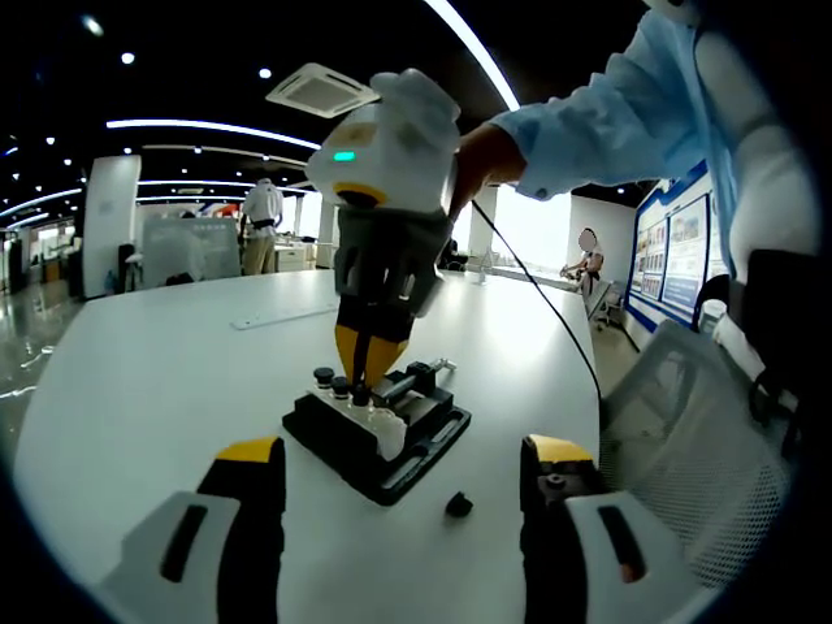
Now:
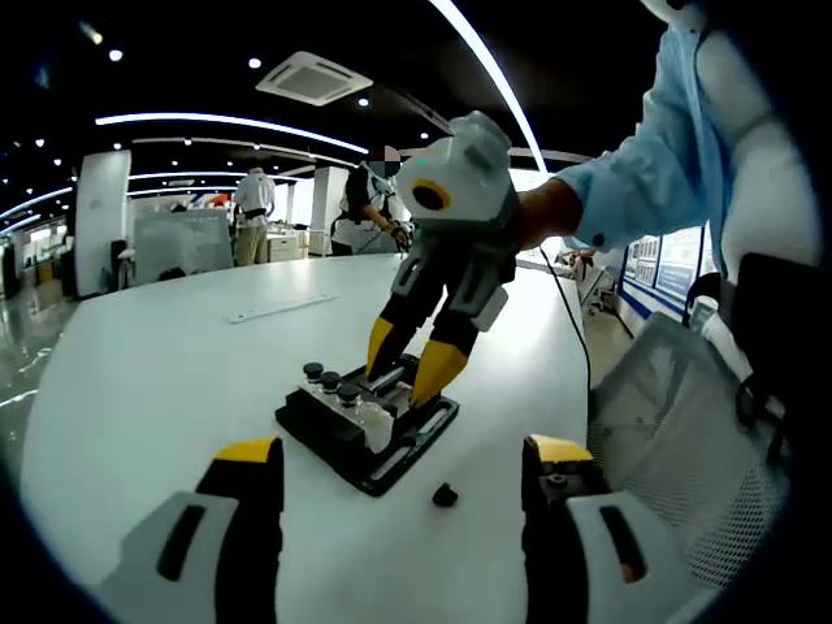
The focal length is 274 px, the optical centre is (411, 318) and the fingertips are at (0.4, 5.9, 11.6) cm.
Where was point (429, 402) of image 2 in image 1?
[440, 411]
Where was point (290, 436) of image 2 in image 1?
[298, 443]
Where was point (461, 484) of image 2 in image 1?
[475, 494]
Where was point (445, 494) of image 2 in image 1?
[459, 504]
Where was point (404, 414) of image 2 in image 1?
[417, 422]
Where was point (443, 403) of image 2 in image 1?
[455, 413]
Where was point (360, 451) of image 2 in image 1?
[372, 459]
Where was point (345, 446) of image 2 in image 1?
[356, 453]
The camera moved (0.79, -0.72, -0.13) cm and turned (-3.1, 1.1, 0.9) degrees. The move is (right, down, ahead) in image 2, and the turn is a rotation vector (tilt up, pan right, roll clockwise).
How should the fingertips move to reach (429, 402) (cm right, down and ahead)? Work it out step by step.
Same point in image 1: (440, 411)
Lens distortion: small
Corrected for the turn = (440, 411) rotated by (3.1, -1.1, -0.9) degrees = (436, 394)
Shift in y = 394 - 402 = -8 px, too small to triangulate
Depth by eye ≈ 27.7 cm
Right of the camera ≈ 1.9 cm
Down from the camera ≈ 8.8 cm
Offset = (right, down, depth) - fingertips = (1.9, 8.8, 27.7) - (0.4, 5.9, 11.6) = (1.5, 2.9, 16.1) cm
If I closed now, would that point be between the fingertips? no
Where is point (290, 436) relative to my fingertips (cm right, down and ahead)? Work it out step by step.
Same point in image 1: (298, 443)
Lens distortion: too large to triangulate
Depth by eye ≈ 22.2 cm
Right of the camera ≈ -11.3 cm
Down from the camera ≈ 11.1 cm
Offset = (right, down, depth) - fingertips = (-11.3, 11.1, 22.2) - (0.4, 5.9, 11.6) = (-11.7, 5.2, 10.6) cm
If I closed now, would that point be between the fingertips? no
